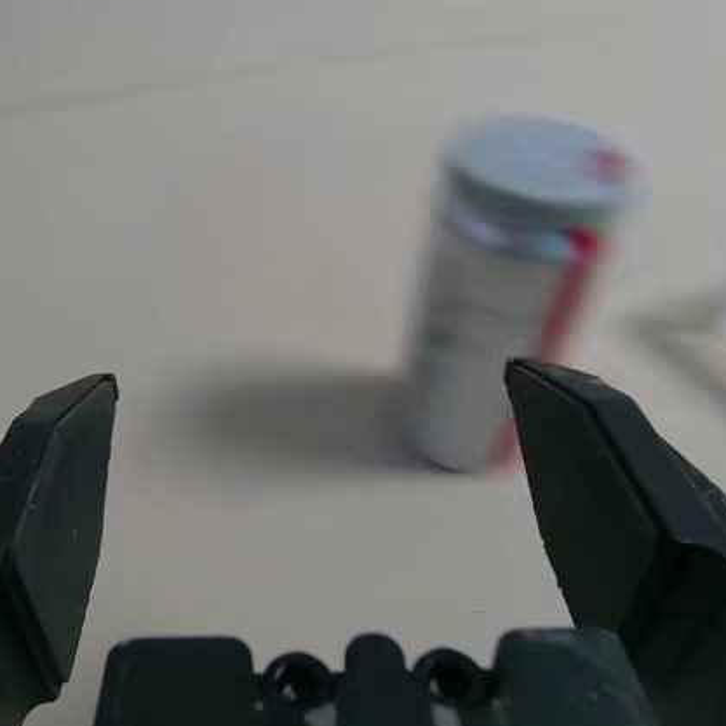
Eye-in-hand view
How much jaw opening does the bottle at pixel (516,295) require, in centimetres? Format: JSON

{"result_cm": 4.5}

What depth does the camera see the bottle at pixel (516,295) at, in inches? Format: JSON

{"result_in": 7.3}

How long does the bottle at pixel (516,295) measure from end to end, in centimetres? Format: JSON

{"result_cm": 11.5}

